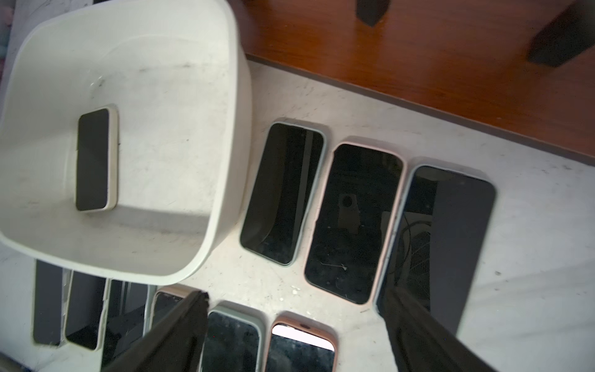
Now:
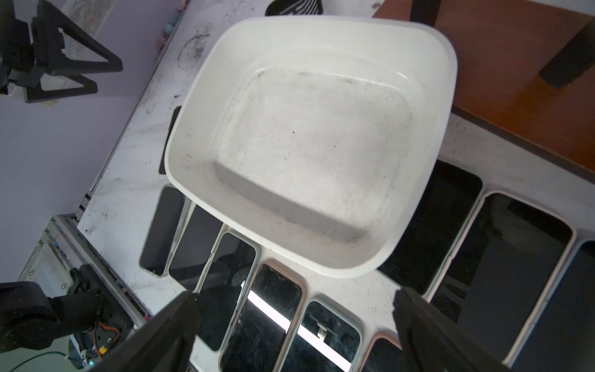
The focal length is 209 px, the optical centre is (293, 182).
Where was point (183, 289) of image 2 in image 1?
[88, 349]
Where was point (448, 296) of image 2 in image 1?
[324, 260]
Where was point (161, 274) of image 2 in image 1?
[59, 343]
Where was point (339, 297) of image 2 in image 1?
[237, 297]
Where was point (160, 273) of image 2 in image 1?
[58, 343]
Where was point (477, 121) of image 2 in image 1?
[318, 78]
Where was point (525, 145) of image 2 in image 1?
[360, 91]
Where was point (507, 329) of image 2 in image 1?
[375, 272]
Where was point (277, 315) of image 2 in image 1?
hidden
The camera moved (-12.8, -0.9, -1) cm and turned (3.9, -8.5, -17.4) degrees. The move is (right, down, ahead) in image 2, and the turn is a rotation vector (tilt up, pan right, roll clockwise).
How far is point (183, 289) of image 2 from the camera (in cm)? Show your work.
Same point in image 1: (88, 349)
Lens distortion: small, but non-square pixels can throw off triangulation
Estimated depth ≈ 35.3 cm
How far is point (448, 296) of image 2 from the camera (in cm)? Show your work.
Same point in image 1: (324, 260)
Lens distortion: small, but non-square pixels can throw off triangulation
Estimated depth ≈ 22.4 cm
